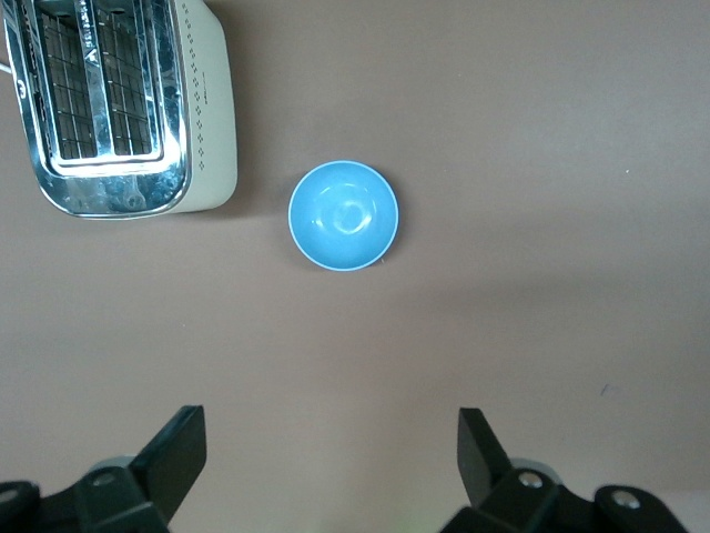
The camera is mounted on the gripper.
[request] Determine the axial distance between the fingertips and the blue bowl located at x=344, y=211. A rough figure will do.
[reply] 42cm.
